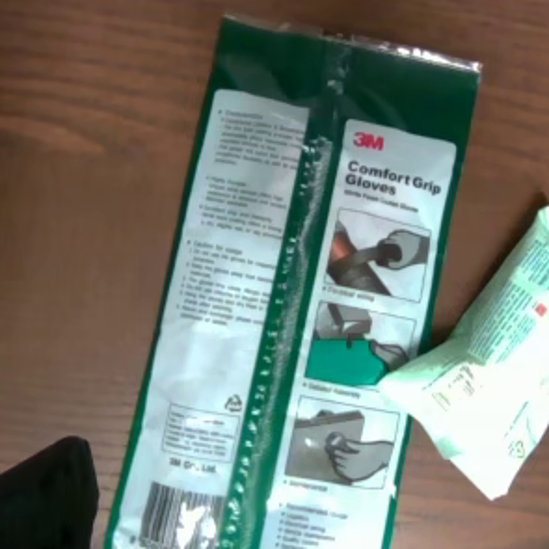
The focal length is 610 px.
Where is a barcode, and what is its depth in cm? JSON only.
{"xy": [179, 518], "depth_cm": 27.8}
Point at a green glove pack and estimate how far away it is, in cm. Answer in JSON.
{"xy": [254, 507], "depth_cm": 28.2}
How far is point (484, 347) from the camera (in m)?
0.282
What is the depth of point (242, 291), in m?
0.291
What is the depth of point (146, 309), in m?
0.299
